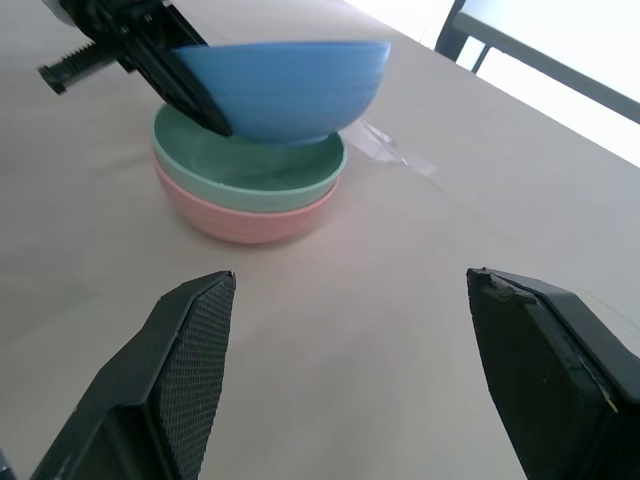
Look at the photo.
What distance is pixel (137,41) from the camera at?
Approximately 21.3 cm.
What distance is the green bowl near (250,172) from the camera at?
Approximately 32.2 cm.
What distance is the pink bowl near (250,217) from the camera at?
Approximately 24.8 cm.
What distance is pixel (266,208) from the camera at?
Approximately 24.5 cm.
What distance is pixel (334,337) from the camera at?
Approximately 25.7 cm.
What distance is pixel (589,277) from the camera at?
Approximately 37.6 cm.
